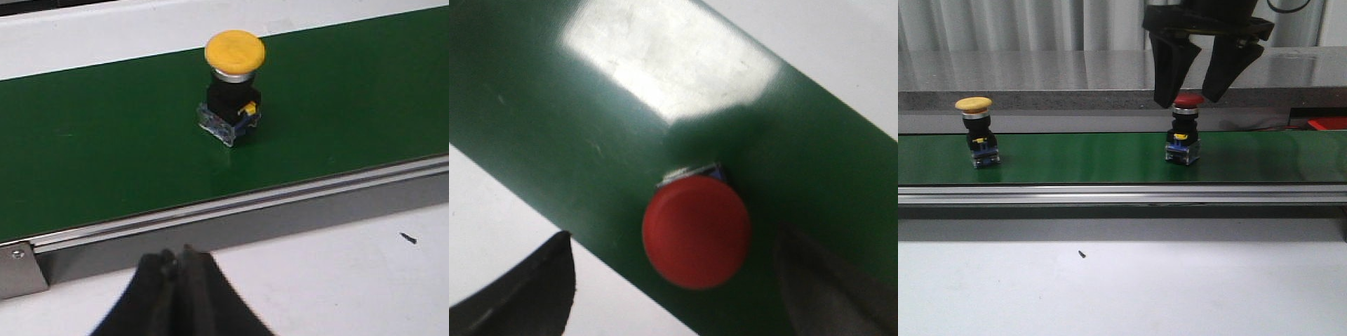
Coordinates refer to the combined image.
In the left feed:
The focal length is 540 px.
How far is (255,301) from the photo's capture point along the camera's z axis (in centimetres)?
39.9

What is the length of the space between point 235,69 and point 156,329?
0.272 m

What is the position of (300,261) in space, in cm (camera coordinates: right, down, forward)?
(5.7, 7.1, 42.1)

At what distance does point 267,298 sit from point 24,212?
0.182 meters

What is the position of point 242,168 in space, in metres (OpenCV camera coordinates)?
(0.012, 0.000, 0.379)

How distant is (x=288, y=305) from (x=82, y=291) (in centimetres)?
15.0

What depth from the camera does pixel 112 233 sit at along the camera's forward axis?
0.357 metres

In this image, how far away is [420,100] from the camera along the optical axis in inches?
16.96

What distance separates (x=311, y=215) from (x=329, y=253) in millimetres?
36

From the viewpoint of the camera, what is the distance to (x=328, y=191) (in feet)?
1.284

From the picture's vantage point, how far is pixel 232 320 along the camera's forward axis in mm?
82

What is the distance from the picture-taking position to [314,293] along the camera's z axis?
1.331ft

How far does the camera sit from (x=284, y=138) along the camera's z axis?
0.398 meters

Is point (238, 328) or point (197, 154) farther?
point (197, 154)

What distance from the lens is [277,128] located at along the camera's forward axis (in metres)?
0.404

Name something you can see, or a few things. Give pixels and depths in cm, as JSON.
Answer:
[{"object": "white table", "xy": [286, 289], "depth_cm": 40.6}]

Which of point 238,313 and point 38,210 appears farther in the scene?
point 38,210

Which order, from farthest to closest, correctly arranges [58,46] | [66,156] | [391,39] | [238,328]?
[58,46]
[391,39]
[66,156]
[238,328]
